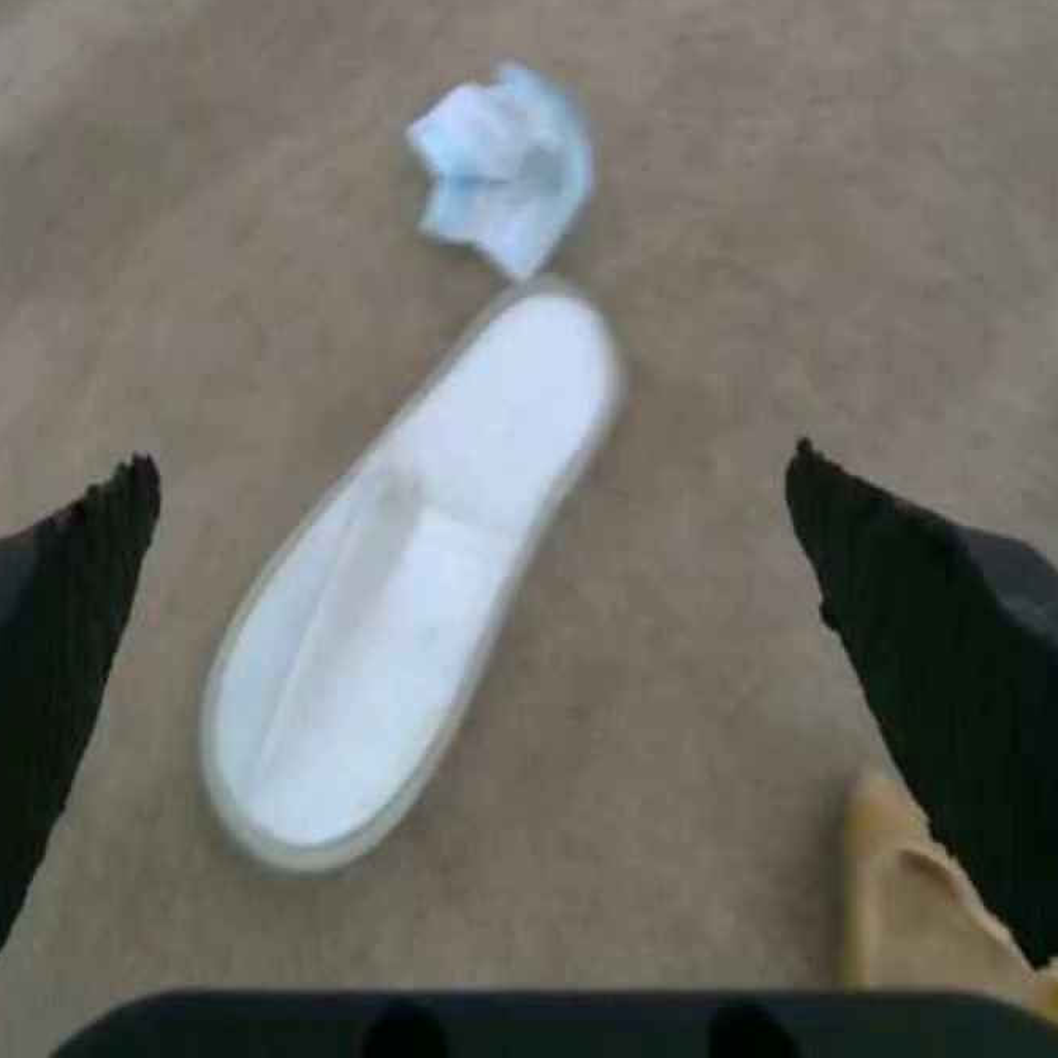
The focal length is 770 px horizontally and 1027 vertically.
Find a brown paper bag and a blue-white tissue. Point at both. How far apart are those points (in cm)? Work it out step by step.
Brown paper bag: at (920, 901), depth ≈ 31.5 cm
Blue-white tissue: at (506, 165), depth ≈ 50.3 cm
Gap across the image ≈ 32.1 cm
Depth gap = 50.3 - 31.5 = 18.8 cm
Straight-line distance = √(gap across the image² + depth gap²) = √(32.1² + 18.8²) = 37.2 cm
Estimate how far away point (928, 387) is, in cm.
44.7
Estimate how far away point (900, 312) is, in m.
0.466
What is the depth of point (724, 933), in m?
0.350
